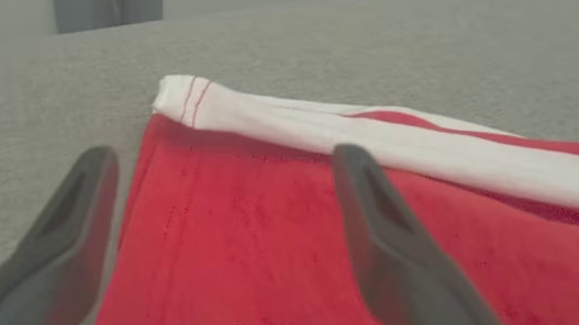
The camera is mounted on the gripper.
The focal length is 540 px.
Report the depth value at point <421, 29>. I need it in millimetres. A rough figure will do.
About 332 millimetres.
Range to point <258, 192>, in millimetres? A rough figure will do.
Somewhere near 197 millimetres.
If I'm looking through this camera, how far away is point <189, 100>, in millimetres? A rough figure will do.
Point <189, 100> sits about 201 millimetres away.
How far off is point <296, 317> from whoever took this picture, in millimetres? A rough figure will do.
164 millimetres.
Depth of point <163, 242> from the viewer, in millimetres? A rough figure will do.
It's roughly 175 millimetres from the lens.
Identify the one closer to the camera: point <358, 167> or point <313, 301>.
The closer one is point <358, 167>.
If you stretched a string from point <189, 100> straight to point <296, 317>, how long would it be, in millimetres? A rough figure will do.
Roughly 88 millimetres.
